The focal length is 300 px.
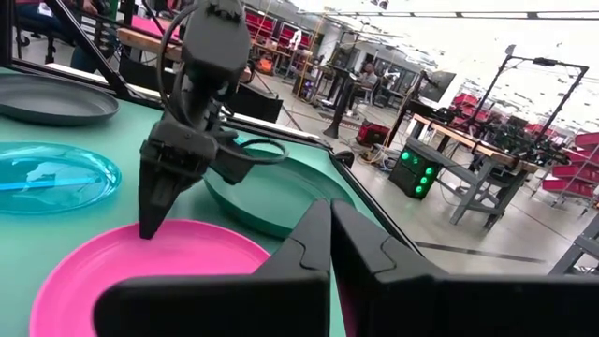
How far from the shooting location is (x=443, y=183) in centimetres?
381.5

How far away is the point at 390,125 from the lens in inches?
181.45

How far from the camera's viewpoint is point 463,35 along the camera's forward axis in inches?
178.90

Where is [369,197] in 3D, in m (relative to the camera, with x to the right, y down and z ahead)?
(0.150, 0.057, 0.632)

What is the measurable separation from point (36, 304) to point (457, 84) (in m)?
4.003

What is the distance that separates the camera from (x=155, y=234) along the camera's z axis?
314mm

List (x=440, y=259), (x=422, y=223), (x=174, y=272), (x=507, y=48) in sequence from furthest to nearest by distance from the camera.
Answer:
1. (x=507, y=48)
2. (x=422, y=223)
3. (x=440, y=259)
4. (x=174, y=272)

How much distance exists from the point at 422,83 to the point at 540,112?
1.408 metres

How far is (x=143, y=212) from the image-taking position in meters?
0.293

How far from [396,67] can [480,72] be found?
1.211 m

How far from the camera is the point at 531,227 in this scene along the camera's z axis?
13.658ft

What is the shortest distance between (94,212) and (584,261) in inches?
154.07

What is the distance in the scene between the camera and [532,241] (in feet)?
12.101

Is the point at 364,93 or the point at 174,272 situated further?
the point at 364,93

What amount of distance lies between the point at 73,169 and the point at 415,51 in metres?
5.398

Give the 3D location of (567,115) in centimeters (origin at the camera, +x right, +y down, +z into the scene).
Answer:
(338.5, -67.3, 375.8)

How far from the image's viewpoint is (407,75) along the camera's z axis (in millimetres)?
4830

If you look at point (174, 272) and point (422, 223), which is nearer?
point (174, 272)

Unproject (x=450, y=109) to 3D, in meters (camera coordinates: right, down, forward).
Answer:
(1.761, -0.682, 3.463)

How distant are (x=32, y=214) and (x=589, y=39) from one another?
554.1 centimetres

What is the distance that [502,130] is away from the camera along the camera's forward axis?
3.136m

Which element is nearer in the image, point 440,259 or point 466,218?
point 440,259

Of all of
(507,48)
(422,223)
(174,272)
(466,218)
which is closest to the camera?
(174,272)
